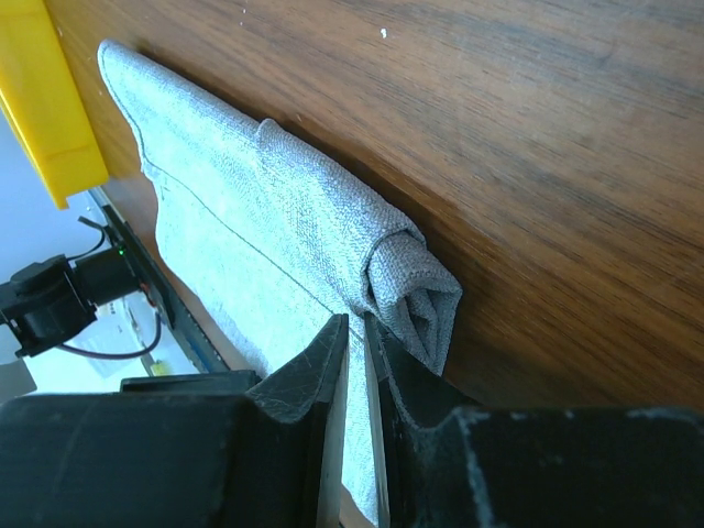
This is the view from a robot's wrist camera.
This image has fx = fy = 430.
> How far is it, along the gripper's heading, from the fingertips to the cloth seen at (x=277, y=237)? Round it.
4 cm.
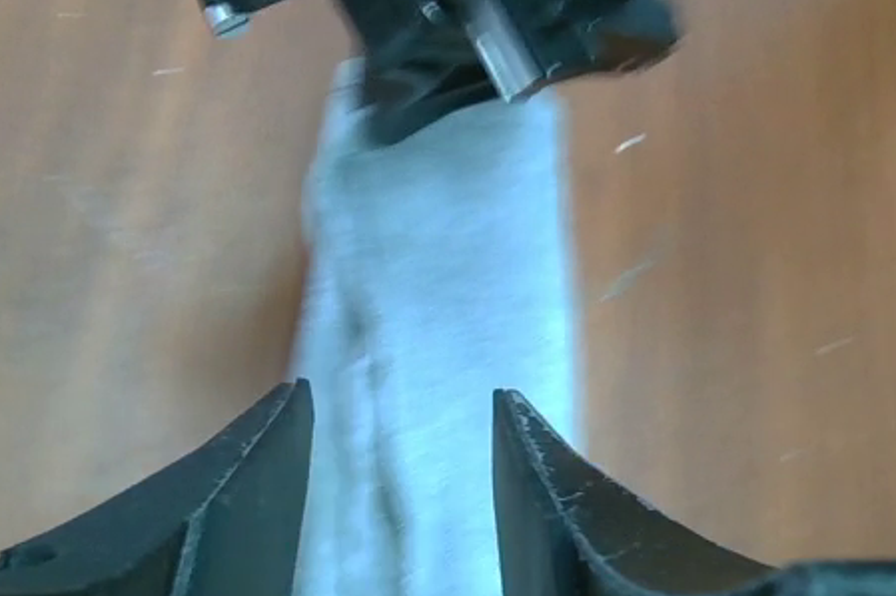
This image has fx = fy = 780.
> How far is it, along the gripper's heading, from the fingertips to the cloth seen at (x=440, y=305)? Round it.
8 cm.
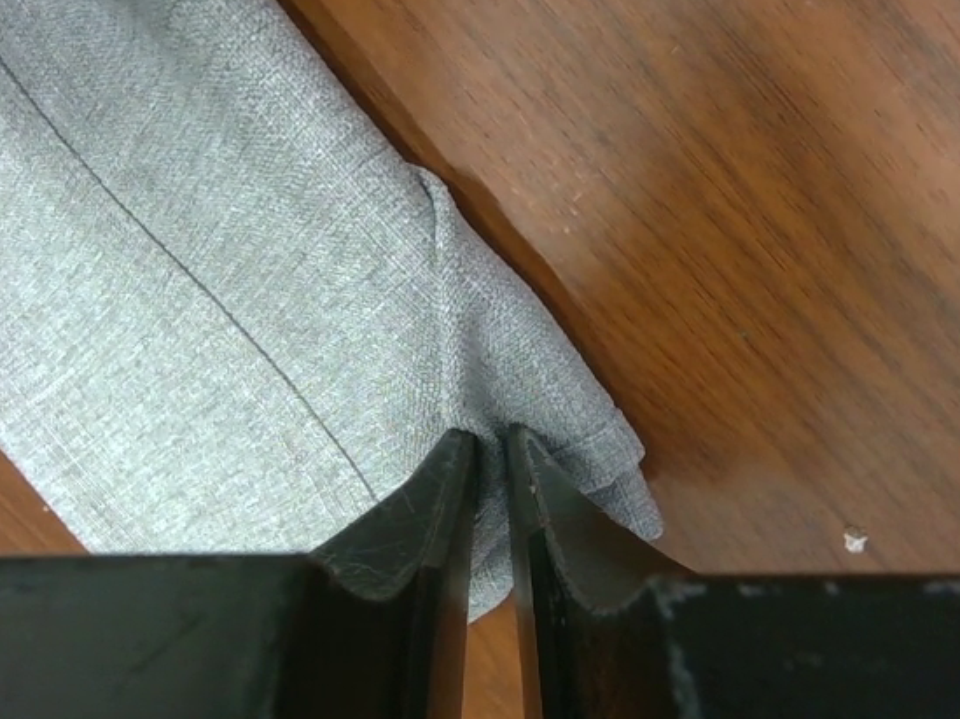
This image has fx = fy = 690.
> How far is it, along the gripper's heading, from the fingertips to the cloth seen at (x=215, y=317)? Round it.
3 cm.
